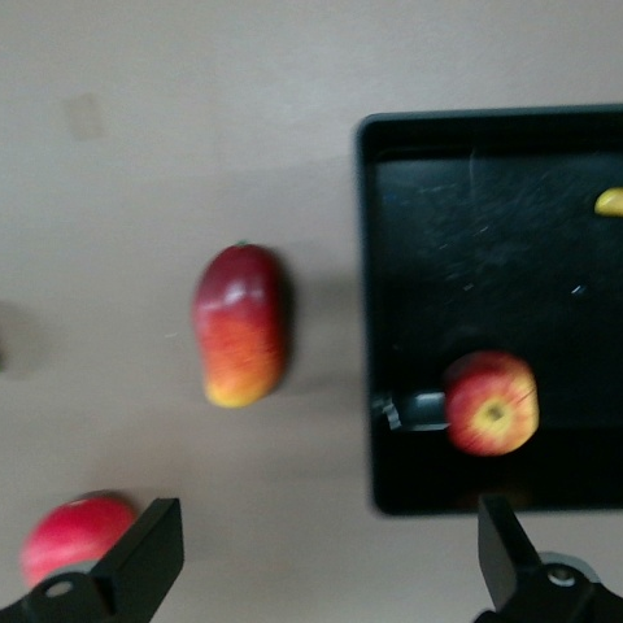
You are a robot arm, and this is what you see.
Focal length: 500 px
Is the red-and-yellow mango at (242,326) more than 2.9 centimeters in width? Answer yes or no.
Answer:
Yes.
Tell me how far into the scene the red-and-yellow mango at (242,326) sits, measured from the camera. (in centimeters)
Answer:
33.5 centimeters.
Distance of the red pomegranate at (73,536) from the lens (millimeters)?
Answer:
383 millimeters.
